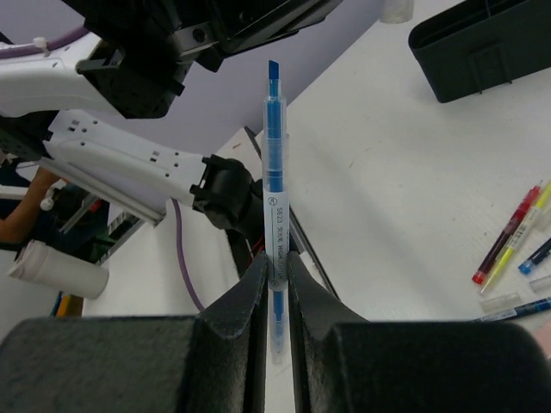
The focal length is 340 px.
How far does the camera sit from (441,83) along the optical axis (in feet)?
1.43

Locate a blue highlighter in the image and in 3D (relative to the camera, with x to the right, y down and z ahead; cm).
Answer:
(274, 164), at (-0.3, -1.7, 12.3)

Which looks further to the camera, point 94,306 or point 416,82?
point 94,306

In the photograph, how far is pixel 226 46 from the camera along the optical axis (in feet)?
0.49

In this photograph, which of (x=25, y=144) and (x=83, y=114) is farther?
(x=83, y=114)

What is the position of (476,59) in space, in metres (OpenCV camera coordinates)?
(0.231, -0.181, 0.397)

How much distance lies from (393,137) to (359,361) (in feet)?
1.63

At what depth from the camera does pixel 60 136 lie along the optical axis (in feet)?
1.32

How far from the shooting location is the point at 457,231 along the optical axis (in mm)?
372

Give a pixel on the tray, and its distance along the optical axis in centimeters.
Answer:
(482,44), 38.0 centimeters

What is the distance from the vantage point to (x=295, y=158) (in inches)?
24.00

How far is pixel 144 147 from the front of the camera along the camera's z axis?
1.449ft

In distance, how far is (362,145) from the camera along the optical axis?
0.52 m

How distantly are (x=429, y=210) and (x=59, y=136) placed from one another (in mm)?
453

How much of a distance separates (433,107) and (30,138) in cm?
52.2

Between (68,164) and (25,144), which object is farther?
(68,164)

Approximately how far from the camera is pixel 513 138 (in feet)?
1.25

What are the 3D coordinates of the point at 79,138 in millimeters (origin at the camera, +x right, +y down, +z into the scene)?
(-249, -91, 412)

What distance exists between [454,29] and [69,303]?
269.0cm
